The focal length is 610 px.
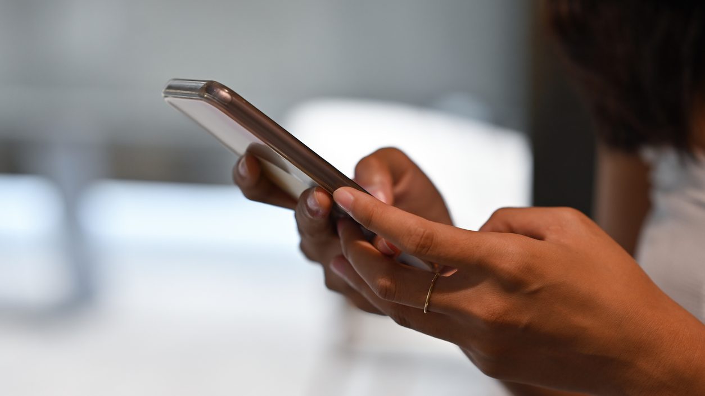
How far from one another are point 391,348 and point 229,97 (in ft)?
4.77

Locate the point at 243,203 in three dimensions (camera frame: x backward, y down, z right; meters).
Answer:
(-2.39, 0.02, -0.42)

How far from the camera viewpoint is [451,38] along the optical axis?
183 centimetres

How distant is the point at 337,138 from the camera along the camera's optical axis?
1634 millimetres

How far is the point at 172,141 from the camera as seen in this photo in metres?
2.22

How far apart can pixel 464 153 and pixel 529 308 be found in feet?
4.36

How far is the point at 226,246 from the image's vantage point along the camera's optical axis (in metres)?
2.42

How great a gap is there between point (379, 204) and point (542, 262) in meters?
0.11

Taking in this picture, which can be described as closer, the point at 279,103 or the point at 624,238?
the point at 624,238

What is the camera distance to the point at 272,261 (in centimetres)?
241

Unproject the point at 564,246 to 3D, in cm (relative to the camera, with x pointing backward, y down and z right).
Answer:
(-42, 3, 14)

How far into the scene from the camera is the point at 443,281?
1.30 feet

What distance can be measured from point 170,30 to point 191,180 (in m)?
0.54

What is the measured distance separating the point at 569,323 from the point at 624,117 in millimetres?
522

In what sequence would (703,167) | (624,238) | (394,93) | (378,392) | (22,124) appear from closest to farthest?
(703,167), (624,238), (378,392), (394,93), (22,124)

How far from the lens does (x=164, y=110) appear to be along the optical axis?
7.14 ft

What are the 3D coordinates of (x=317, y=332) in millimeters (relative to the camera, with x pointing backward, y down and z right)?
(-1978, 434, -113)

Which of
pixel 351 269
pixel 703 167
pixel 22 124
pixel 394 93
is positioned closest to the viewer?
pixel 351 269

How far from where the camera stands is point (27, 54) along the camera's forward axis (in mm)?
2189

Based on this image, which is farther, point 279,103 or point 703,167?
point 279,103

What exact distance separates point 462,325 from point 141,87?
1961mm

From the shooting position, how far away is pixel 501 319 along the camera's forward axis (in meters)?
0.39

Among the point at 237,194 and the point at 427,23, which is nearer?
the point at 427,23
